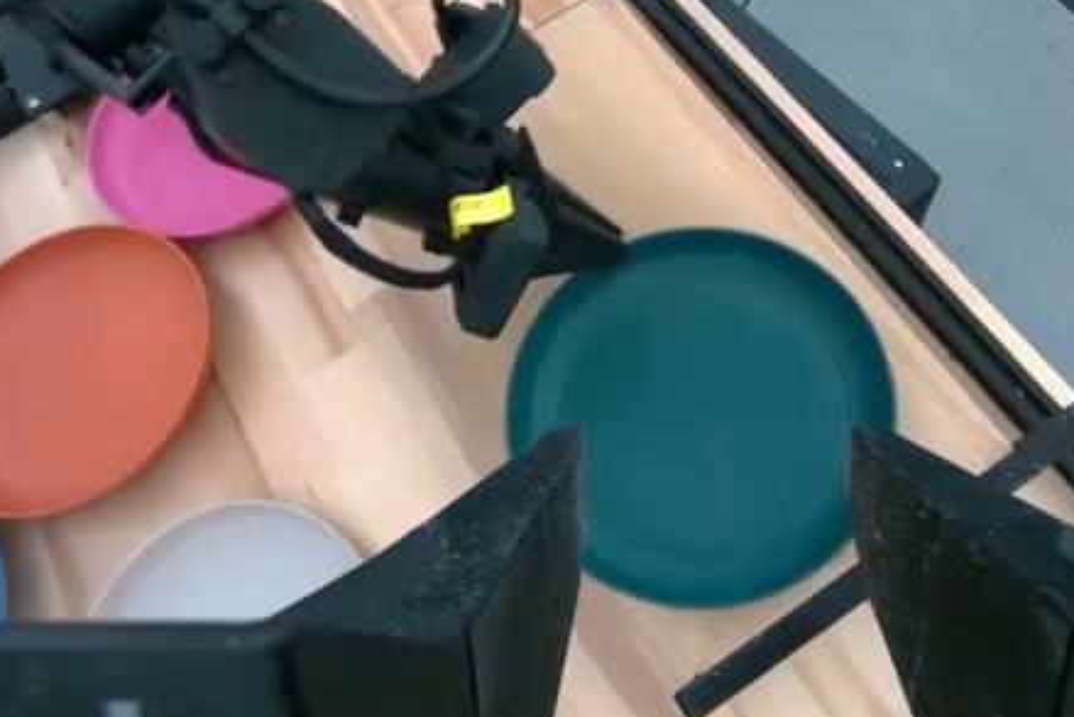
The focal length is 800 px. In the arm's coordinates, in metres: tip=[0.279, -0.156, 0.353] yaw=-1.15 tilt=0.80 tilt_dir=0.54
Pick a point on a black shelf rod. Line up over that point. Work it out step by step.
Black shelf rod: at (823, 610)
Going straight down, the gripper lands at: (754, 628)
Error right in the image ≈ 0.025 m
Error up in the image ≈ -0.005 m (as if seen from straight overhead; perspective puts the point's pixel above the landing spot)
Image right, in the arm's axes = (cos(yaw), sin(yaw)) = (cos(-1.15), sin(-1.15)) = (0.408, -0.913)
Image up, in the arm's axes = (-sin(yaw), cos(yaw)) = (0.913, 0.408)
Move = error right * image right + error up * image up = 0.025 * (0.408, -0.913) + (-0.005) * (0.913, 0.408) = (0.006, -0.025) m
Goal = tip + move = (0.279, -0.156) + (0.006, -0.025) = (0.285, -0.181) m
Distance to move = sqrt(0.006^2 + (-0.025)^2) = 0.026 m
Already lined up (within 0.02 m)? 0.026 >= 0.02, so no
